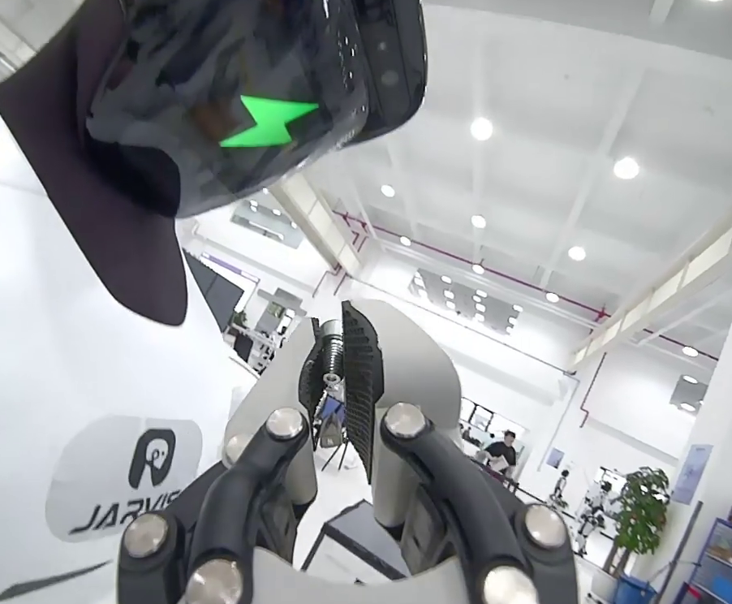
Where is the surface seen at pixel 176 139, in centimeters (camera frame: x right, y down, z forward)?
(-11.7, -10.0, 24.4)

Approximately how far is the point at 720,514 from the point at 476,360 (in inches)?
194.98

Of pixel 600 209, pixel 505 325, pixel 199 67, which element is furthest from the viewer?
pixel 505 325

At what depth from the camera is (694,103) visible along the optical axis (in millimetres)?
4173

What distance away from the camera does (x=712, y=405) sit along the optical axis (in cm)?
471.3

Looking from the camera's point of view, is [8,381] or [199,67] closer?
[8,381]

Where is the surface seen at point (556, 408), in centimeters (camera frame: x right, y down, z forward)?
(393.1, 222.7, 796.4)

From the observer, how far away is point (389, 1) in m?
0.22

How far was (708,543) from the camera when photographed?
151.89 inches

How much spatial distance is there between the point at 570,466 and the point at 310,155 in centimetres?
897.5

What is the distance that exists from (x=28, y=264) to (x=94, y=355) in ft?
0.16

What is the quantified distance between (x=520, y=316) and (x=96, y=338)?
30.129 feet

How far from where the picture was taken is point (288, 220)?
908.9cm

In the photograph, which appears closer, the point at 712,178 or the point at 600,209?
the point at 712,178

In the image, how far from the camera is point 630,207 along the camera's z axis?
18.849ft

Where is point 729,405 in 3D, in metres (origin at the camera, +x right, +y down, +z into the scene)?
(4.366, 1.227, 4.371)

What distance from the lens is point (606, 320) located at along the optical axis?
812.6cm

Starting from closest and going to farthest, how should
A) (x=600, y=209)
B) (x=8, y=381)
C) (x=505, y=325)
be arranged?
(x=8, y=381)
(x=600, y=209)
(x=505, y=325)

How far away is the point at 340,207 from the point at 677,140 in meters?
6.32

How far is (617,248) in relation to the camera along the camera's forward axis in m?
6.57

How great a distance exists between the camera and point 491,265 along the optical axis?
870.9 centimetres

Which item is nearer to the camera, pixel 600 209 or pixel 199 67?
pixel 199 67

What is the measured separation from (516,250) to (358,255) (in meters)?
3.60
